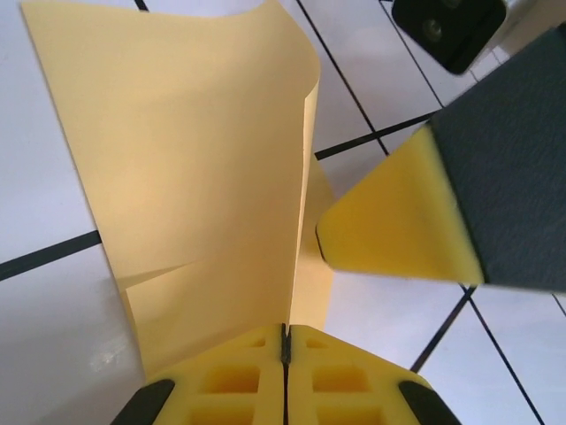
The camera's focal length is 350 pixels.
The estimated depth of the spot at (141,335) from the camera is 94mm.
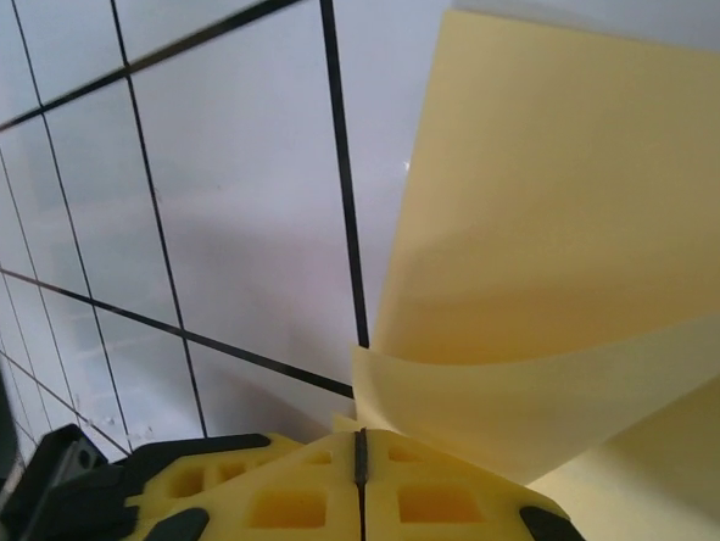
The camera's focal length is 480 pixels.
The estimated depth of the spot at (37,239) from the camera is 299mm.
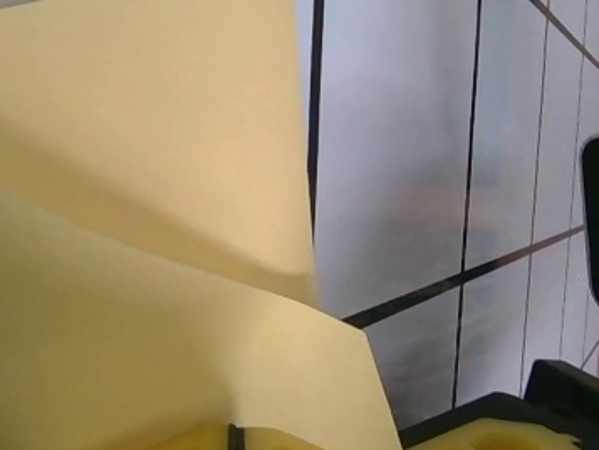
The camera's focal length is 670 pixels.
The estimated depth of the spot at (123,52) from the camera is 80mm.
